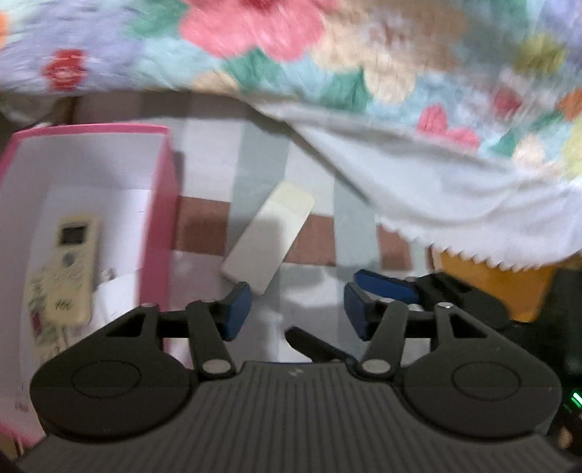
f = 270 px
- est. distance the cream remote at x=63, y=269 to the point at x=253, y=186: 24 cm
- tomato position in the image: no tomato visible
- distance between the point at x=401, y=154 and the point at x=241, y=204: 21 cm
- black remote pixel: no black remote in view
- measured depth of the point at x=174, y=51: 18 cm
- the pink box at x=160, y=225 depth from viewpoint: 21 cm
